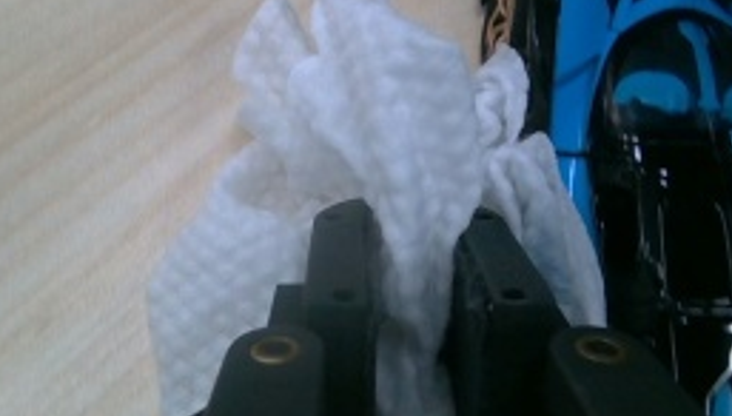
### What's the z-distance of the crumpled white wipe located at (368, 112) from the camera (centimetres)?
Approximately 9.0cm

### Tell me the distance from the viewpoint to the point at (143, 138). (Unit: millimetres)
Approximately 116mm

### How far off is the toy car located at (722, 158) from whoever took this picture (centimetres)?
Approximately 9.8cm

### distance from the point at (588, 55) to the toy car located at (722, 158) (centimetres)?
Approximately 2.7cm

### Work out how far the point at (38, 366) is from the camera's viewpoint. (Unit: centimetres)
Approximately 10.1cm

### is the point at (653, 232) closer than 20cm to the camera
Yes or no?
Yes

